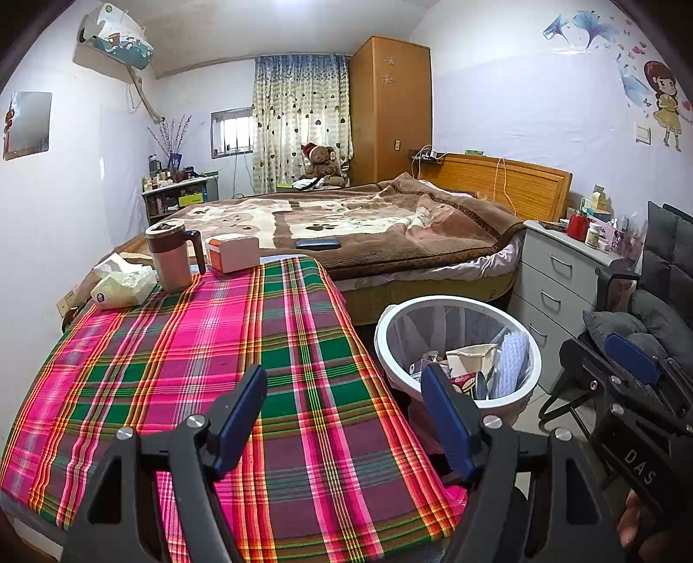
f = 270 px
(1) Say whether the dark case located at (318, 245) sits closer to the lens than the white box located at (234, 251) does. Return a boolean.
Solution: false
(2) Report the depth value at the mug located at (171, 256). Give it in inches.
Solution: 16.8 in
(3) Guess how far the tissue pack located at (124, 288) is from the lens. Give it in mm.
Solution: 383 mm
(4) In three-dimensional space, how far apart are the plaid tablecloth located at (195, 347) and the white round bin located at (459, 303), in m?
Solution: 0.417 m
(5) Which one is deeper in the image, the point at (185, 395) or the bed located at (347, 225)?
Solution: the bed located at (347, 225)
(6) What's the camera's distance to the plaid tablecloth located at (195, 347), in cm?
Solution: 32.2 cm
